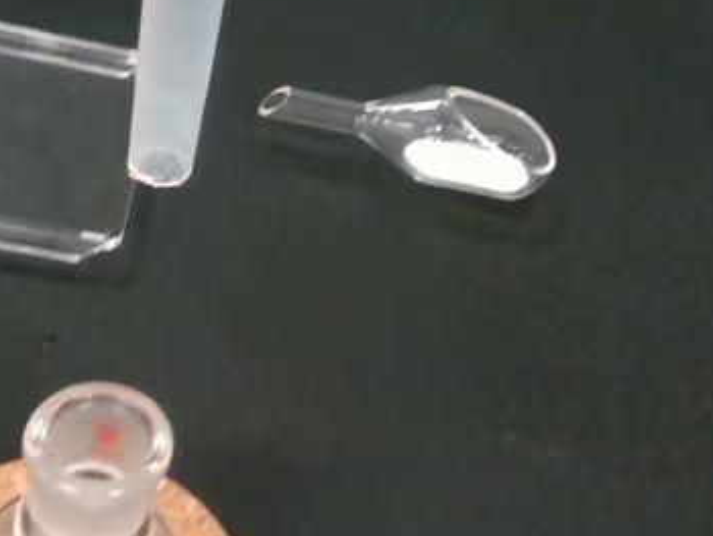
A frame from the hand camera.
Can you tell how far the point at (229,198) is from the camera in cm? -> 41.1 centimeters
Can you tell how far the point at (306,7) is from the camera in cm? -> 49.4 centimeters
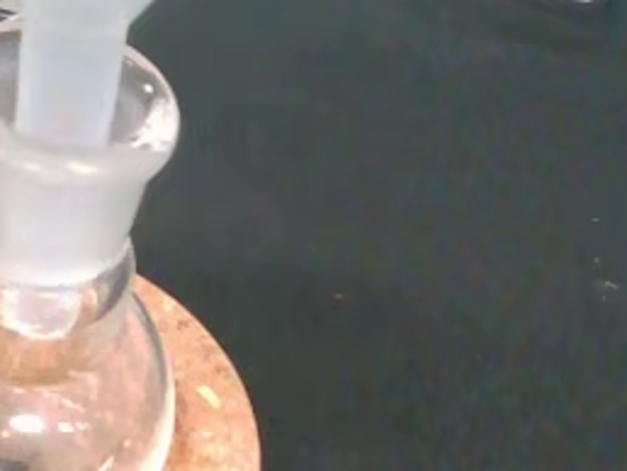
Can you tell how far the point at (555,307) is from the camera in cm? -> 30.0 centimeters
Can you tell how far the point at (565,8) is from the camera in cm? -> 38.1 centimeters
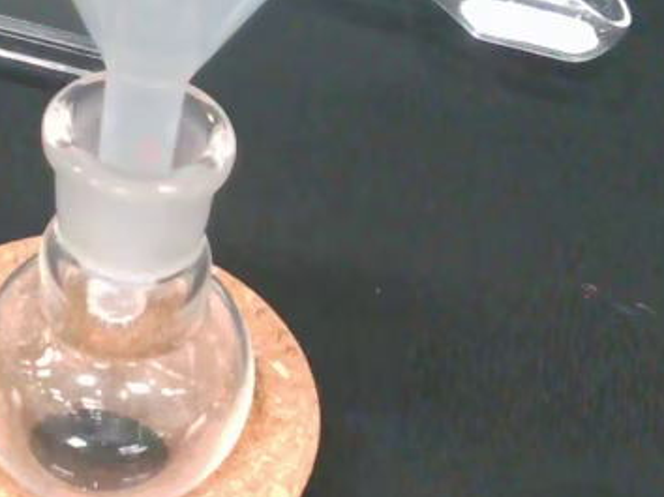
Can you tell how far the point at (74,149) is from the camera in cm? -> 15.8 centimeters
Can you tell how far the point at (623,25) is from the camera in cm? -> 37.3 centimeters
